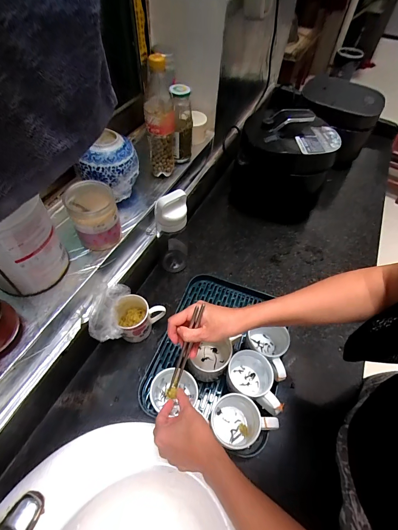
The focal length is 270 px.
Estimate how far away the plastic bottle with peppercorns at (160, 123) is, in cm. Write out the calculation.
Edges: (152, 53), (166, 177)
Actual size: about 26.8 cm
Size in the image = sqrt((166 - 152)^2 + (177 - 53)^2) = 125 px
Distance = focal length * actual size / size in the image = 270 * 26.8 / 125 = 57.9 cm
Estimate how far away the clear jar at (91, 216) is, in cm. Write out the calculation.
Edges: (80, 181), (110, 249)
Actual size: about 14.2 cm
Size in the image = sqrt((110 - 80)^2 + (249 - 181)^2) = 74 px
Distance = focal length * actual size / size in the image = 270 * 14.2 / 74 = 51.8 cm
